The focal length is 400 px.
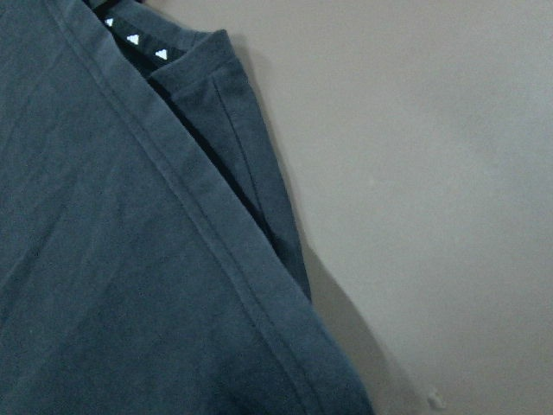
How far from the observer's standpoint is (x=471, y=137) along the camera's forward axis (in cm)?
15.8

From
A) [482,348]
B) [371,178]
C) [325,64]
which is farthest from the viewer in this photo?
[325,64]

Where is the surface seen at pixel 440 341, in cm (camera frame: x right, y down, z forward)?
(5.7, 4.8, 14.0)

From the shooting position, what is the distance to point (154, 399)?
5.94 inches

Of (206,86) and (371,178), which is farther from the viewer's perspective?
(206,86)

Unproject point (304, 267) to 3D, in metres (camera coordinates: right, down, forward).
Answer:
(0.011, 0.024, 0.160)

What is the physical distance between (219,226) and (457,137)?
103 mm

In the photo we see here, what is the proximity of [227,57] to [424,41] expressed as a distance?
8.9cm

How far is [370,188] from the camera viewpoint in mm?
163

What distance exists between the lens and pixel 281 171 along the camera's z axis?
0.579 ft

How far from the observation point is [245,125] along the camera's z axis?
0.593ft

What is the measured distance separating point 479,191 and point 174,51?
156mm

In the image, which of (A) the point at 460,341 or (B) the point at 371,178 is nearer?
(A) the point at 460,341

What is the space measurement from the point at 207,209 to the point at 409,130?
9.0 cm

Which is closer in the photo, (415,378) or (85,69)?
(415,378)

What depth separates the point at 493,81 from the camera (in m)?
0.163

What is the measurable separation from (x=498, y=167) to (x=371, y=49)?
76 mm

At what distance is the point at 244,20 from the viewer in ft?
0.677

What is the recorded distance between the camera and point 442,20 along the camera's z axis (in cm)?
17.7

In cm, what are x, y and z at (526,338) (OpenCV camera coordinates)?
(8.4, 4.4, 13.4)

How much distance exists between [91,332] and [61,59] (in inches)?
5.78

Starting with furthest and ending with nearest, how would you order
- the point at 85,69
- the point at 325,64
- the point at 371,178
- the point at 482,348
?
1. the point at 85,69
2. the point at 325,64
3. the point at 371,178
4. the point at 482,348

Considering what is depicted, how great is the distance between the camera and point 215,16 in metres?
0.212
